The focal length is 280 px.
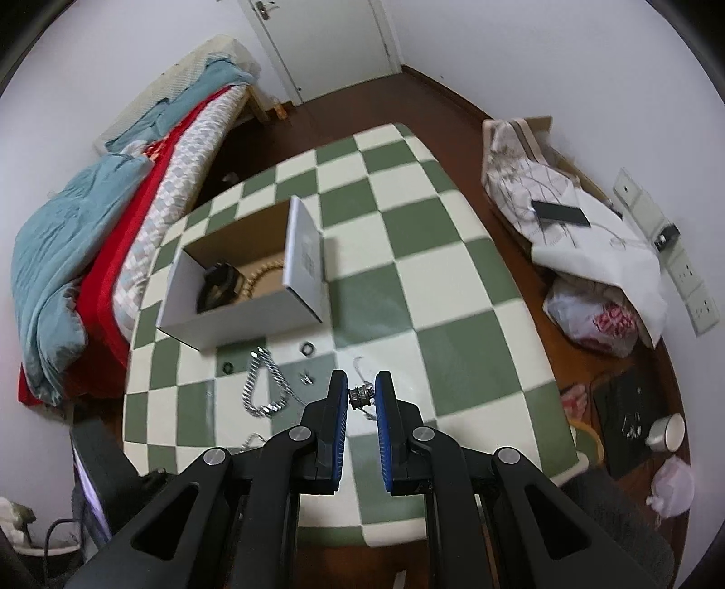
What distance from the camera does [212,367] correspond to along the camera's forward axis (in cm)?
29.5

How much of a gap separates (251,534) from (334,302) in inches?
9.96

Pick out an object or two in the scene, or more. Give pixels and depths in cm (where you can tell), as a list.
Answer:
- checked tablecloth (453, 281): 25.8 cm
- white plastic bag (602, 324)
- cardboard box (254, 290)

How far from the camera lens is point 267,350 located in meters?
0.281

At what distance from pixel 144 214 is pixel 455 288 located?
0.789 metres

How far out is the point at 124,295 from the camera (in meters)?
0.437

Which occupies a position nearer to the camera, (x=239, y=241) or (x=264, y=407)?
(x=264, y=407)

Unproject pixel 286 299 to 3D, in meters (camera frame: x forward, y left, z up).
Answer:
(0.232, 0.063, 0.007)

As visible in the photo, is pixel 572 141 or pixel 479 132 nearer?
pixel 572 141

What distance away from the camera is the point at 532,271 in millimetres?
692

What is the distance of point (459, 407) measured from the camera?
0.206 meters

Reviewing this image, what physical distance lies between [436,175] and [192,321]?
1.116 feet

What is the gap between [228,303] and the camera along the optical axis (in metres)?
0.327

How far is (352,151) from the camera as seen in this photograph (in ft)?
1.356

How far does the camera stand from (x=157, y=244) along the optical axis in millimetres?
538

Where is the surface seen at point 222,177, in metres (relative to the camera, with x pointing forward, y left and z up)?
(1.527, 0.906, 0.854)

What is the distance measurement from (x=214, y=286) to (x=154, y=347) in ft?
0.510

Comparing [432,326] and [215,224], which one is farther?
[215,224]
